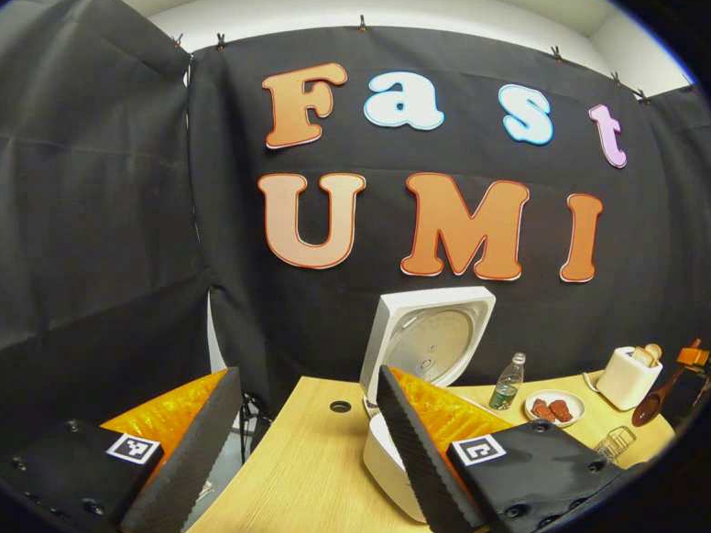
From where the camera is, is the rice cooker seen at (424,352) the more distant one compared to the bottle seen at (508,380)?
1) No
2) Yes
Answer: 1
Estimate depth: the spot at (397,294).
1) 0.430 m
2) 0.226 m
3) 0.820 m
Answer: 1
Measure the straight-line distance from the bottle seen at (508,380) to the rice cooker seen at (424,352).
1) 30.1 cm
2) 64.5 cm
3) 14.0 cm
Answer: 1
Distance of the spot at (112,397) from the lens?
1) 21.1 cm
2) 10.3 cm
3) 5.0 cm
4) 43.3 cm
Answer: 4
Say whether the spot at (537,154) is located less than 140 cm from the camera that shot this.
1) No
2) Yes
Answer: 2
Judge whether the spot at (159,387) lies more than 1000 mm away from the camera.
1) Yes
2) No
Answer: 2
